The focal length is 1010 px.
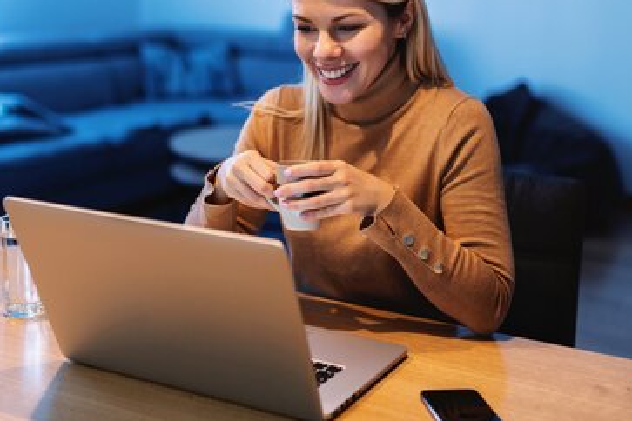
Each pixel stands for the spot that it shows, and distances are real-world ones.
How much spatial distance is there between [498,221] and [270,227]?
2.84 metres

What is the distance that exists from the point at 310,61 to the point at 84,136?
305cm

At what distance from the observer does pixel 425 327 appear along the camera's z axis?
53.4 inches

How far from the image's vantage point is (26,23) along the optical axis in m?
5.64

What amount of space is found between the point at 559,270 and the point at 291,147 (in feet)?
1.52

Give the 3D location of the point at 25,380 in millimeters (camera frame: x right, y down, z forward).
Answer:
(-328, 192, 1135)

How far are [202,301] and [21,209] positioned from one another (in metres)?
0.23

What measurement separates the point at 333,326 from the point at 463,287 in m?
0.18

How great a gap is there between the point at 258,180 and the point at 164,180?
3.61m

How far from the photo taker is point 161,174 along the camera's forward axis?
481 cm

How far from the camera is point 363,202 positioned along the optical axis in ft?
4.00

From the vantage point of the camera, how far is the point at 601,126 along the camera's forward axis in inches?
202

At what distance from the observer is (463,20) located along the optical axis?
5.38 meters

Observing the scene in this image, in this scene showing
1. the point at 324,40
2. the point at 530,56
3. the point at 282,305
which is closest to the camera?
the point at 282,305

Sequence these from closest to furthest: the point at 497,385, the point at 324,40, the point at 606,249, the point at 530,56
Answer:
the point at 497,385 < the point at 324,40 < the point at 606,249 < the point at 530,56

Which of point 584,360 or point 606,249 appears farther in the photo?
point 606,249

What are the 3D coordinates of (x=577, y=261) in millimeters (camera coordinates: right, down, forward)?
(400, 78, 1563)

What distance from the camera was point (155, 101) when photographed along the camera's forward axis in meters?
5.50

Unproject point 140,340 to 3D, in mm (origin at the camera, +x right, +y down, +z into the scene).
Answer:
(-192, 142, 1101)

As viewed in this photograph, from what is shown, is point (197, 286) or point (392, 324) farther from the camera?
point (392, 324)

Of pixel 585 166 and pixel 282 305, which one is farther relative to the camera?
pixel 585 166

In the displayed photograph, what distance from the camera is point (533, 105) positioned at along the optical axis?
5002mm

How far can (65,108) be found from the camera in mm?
5078
